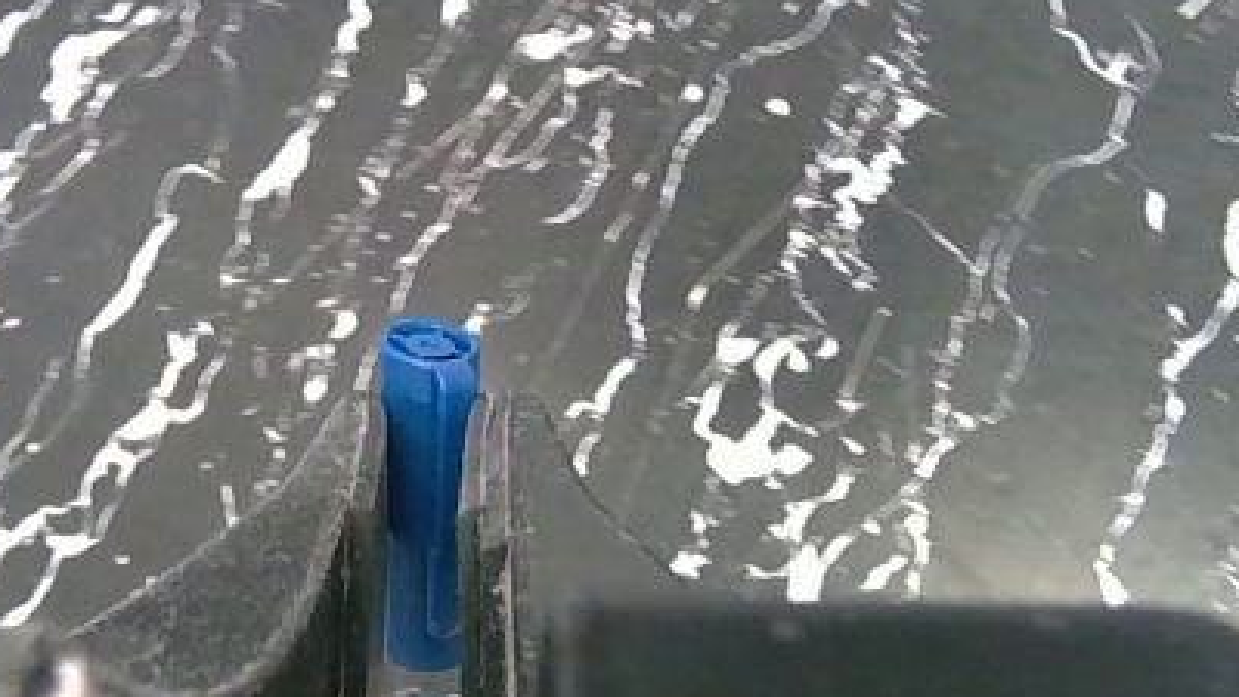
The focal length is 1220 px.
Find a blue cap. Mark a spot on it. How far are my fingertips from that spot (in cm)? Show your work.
Where the fingertips would meet: pixel (440, 415), depth ≈ 14.9 cm
Blue cap: pixel (425, 357), depth ≈ 14.2 cm
Forward = object depth − fingertip depth = 14.2 − 14.9 = -0.7 cm
Right of the fingertips ≈ -0.1 cm
Down from the fingertips ≈ -0.7 cm
Straight-line distance = √(forward² + right² + down²) = √((-0.7)² + (-0.1)² + (-0.7)²) = 1.0 cm
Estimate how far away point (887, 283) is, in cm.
31.6
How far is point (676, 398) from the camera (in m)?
0.327
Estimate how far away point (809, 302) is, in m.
0.323
